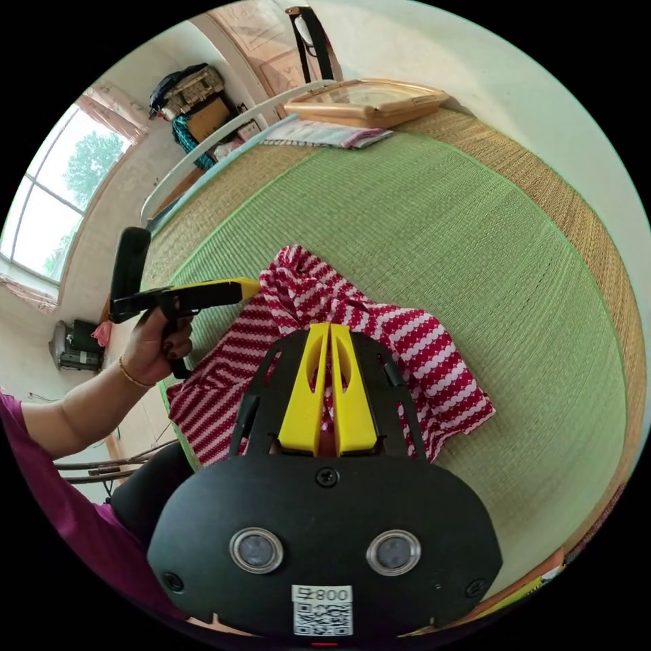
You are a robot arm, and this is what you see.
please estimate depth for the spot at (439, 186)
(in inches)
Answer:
9.9 in from the camera.
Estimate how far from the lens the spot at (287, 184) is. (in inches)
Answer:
13.4 in from the camera.
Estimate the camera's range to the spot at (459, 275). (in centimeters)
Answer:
Around 22.0 cm.
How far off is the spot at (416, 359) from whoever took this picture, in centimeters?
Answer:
Close to 18.2 cm.
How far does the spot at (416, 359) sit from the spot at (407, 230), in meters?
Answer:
roughly 0.195 m
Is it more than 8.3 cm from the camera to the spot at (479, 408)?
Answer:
yes
